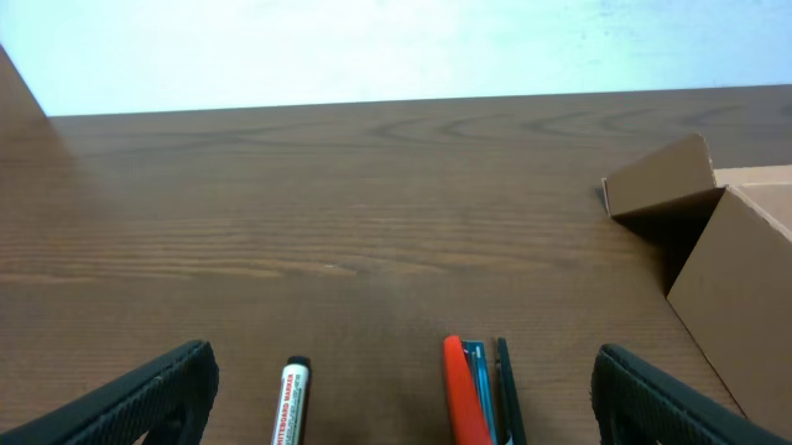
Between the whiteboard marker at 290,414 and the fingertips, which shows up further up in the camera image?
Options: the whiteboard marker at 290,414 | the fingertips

the fingertips

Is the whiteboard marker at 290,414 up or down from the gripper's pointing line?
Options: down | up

down

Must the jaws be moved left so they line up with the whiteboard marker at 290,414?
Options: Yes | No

Yes

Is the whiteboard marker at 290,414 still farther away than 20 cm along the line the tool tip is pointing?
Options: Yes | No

No

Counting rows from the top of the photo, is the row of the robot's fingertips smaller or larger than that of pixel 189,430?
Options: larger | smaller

smaller

